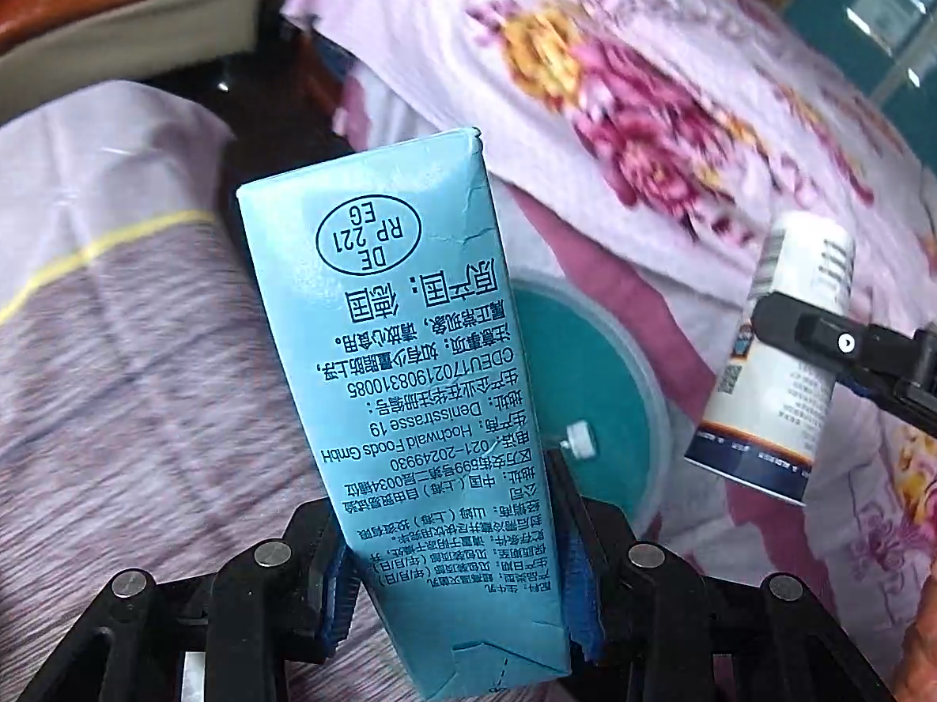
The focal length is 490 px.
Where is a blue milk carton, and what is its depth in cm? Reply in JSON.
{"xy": [421, 400], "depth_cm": 8.1}
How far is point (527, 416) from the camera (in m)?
0.084
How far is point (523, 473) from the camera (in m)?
0.086
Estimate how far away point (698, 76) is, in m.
0.389
